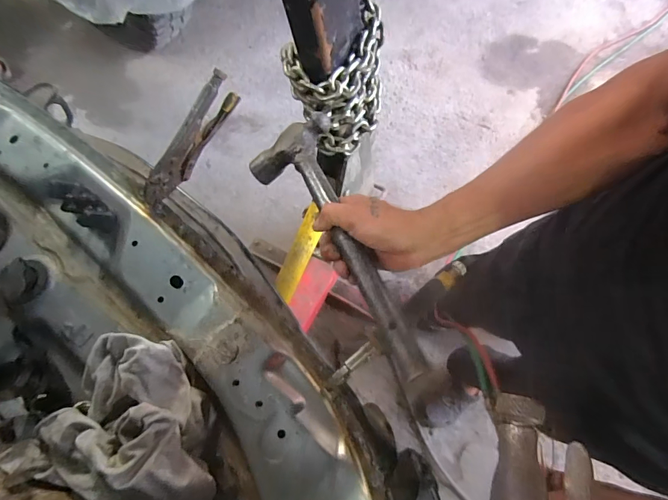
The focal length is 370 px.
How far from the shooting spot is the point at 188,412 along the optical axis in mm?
425

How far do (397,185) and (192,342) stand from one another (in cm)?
110.3

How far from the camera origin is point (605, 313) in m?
0.33

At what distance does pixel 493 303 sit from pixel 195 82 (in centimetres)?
157.6

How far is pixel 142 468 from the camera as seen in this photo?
363 mm

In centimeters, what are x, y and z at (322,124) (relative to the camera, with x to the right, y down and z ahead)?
(-1.5, -16.2, 48.0)

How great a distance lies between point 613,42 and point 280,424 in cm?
211.9

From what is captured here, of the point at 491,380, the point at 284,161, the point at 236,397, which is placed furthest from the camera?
the point at 491,380

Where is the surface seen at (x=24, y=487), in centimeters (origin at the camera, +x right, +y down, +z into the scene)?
(-37.9, 29.2, 45.7)

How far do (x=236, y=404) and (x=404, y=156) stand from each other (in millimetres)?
1285

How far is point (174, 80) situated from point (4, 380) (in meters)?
1.54

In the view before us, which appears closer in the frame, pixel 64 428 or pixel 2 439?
pixel 64 428

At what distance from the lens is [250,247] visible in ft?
4.21

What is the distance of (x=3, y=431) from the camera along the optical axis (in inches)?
20.93

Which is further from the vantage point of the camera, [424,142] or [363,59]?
[424,142]

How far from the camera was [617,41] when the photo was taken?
166.0cm

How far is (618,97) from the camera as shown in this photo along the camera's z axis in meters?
0.31

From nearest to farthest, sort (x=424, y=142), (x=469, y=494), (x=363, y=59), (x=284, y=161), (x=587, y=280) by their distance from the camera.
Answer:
(x=587, y=280), (x=284, y=161), (x=363, y=59), (x=469, y=494), (x=424, y=142)

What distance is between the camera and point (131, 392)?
1.363 feet

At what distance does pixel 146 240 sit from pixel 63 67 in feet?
6.43

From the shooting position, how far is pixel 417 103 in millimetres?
1597

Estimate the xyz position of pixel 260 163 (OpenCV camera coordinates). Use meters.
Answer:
(-0.098, -0.116, 0.499)

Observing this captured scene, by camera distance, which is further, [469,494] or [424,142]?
[424,142]
